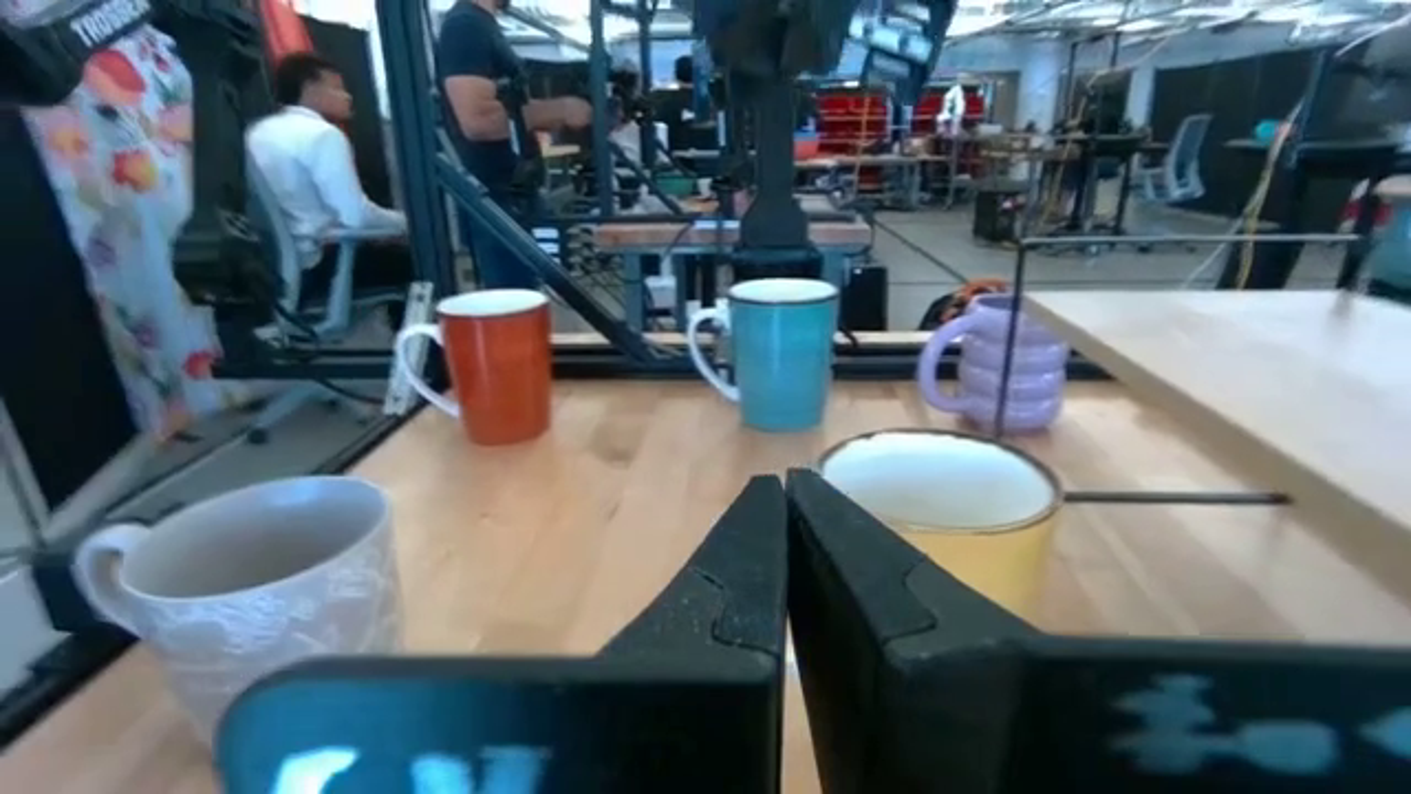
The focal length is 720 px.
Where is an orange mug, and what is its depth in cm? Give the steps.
Position in the image: (492, 331)
Edges: (472, 292), (472, 442)
Size in pixels = 442 - 292 = 150 px
Physical size ~ 12.9 cm
Depth = focal length * physical size / size in pixels = 720 * 12.9 / 150 = 61.9 cm
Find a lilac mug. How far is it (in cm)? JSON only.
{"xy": [1041, 351], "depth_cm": 58.4}
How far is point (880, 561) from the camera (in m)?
0.077
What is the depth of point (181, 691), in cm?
27.7
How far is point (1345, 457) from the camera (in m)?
0.218
